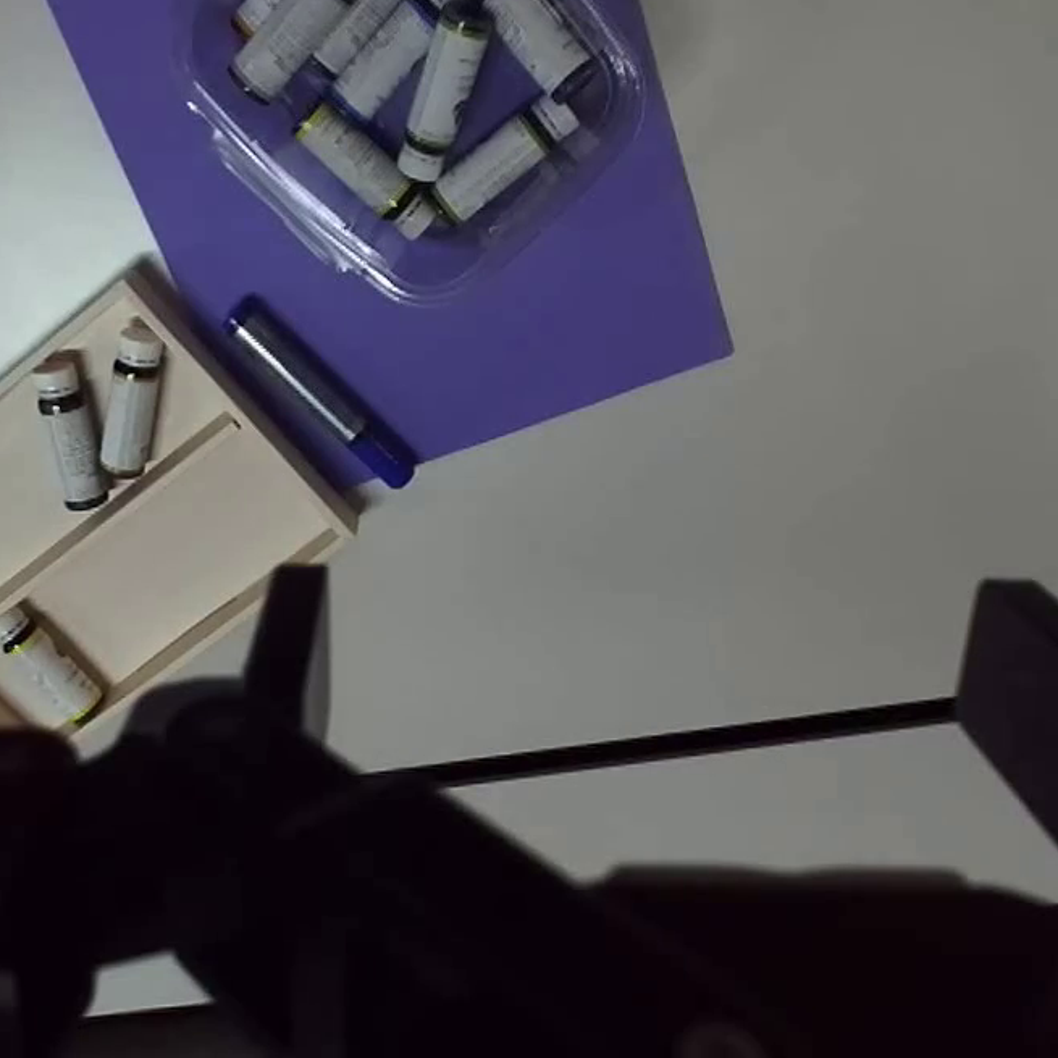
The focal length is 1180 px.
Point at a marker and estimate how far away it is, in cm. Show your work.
Pixel: (256, 328)
Edge pixels: (234, 308), (407, 482)
Size in the image = √((407 − 234)² + (482 − 308)²) = 245 px
Physical size ≈ 12.9 cm
Depth = focal length × physical size ÷ size in the image = 1180 × 12.9 ÷ 245 = 62.1 cm
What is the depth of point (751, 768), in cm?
73.1
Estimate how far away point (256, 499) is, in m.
0.653
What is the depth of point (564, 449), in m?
0.646
